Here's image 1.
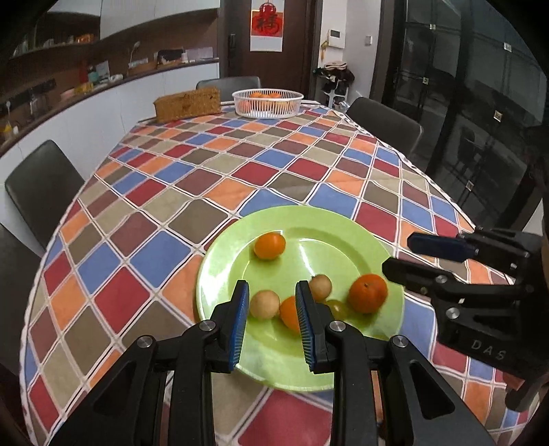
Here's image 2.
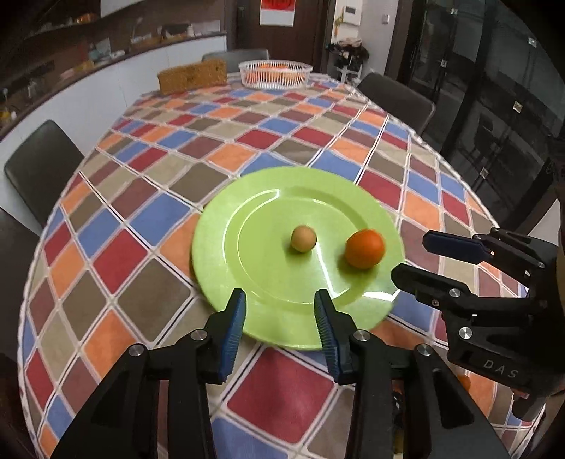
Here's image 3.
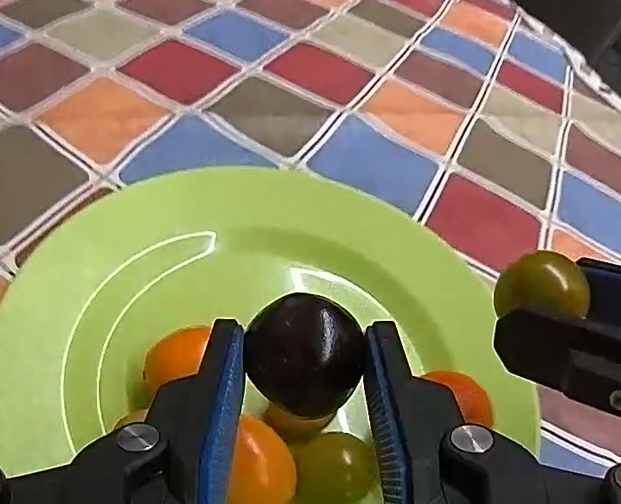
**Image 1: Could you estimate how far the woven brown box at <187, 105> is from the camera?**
24.7 in

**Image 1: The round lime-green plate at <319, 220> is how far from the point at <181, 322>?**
8.1 in

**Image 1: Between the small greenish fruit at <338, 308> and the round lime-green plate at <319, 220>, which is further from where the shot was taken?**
The round lime-green plate

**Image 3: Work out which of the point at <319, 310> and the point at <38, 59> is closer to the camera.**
The point at <319, 310>

